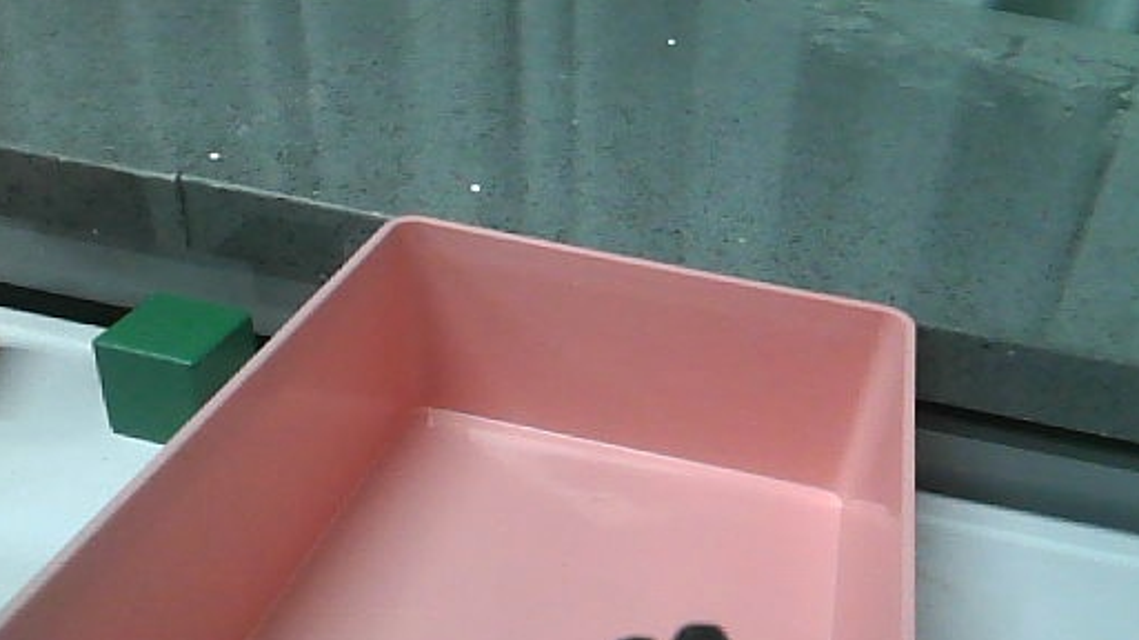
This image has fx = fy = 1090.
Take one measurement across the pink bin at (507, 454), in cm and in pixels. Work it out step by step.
Actual span ≈ 25.5 cm
Edge pixels: (19, 599), (912, 595)
Span in pixels = √((912 - 19)² + (599 - 595)²) = 893 px
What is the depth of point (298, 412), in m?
0.422
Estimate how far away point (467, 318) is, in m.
0.513
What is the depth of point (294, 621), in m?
0.423
